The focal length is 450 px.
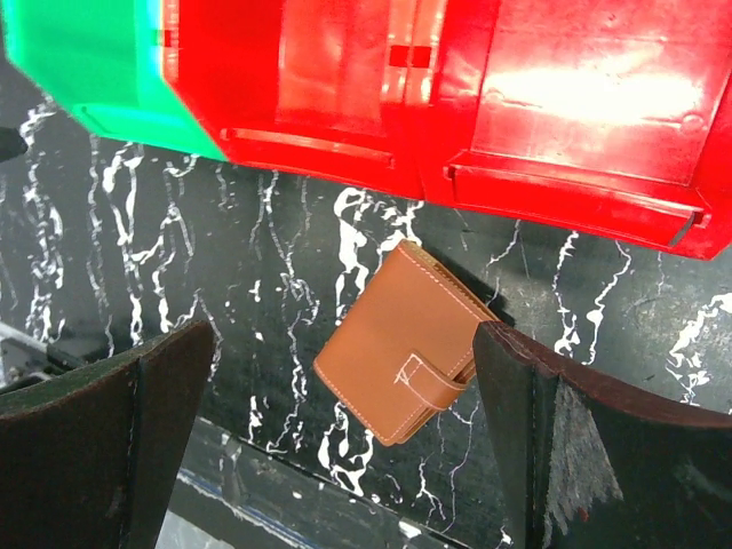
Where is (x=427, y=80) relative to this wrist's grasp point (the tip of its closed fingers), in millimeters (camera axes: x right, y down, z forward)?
(29, -85, 6)

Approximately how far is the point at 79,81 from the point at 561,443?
12.83 inches

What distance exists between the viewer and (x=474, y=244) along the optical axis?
0.243 m

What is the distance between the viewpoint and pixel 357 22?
0.785ft

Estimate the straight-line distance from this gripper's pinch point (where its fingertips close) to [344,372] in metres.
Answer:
0.133

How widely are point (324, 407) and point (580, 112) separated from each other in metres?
0.239

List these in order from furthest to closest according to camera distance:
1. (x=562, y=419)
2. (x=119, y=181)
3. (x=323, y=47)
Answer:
(x=119, y=181) → (x=323, y=47) → (x=562, y=419)

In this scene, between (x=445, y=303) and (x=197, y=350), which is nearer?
(x=197, y=350)

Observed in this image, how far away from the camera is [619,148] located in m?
0.204

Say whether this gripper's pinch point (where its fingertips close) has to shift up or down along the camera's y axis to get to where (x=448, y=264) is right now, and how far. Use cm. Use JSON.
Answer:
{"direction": "up", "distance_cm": 2.5}

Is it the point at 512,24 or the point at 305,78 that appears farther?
the point at 305,78

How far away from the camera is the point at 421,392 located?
0.249 m

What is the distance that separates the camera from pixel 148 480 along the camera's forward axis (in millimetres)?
102

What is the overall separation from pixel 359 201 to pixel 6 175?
37.0 centimetres

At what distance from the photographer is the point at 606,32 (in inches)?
7.67

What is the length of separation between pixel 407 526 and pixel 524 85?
0.942 feet

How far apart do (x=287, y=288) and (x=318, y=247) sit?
4.0cm

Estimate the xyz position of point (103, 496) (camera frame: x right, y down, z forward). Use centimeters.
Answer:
(-5.0, 4.1, 8.4)

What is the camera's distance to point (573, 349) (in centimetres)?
23.4

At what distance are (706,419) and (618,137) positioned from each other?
17.7 cm

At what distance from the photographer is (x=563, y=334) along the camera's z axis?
0.769 feet

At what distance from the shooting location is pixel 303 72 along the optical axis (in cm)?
25.8

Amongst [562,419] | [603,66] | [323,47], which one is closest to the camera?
[562,419]

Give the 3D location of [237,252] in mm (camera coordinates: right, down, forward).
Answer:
(-91, -19, 316)

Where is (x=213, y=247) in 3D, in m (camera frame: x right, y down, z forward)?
(-0.111, -0.023, 0.326)

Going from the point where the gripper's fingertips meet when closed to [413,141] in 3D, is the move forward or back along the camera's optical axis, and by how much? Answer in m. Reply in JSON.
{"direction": "forward", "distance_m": 0.027}

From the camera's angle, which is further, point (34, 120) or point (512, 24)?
point (34, 120)
